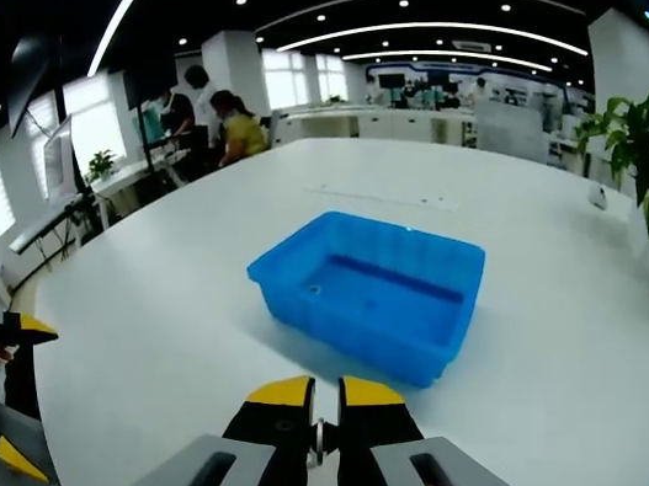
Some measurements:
1. The surface at <397, 263> is how far from the surface at <257, 250>?
[A] 121 mm
[B] 178 mm
B
2. Guess how far the surface at <257, 250> is from the lens.
[A] 162 mm
[B] 330 mm
B
3. Estimate, in the real 3D scene, the distance from the surface at <134, 416> to the surface at <435, 218>.
[A] 128 mm
[B] 424 mm
[C] 772 mm
[D] 233 mm
B
4. Using depth, how far is the surface at <276, 187> from the surface at <491, 322>?
[A] 476 mm
[B] 781 mm
A
5. Need depth of the surface at <134, 416> from the camera.
[A] 133 mm
[B] 209 mm
[C] 328 mm
A
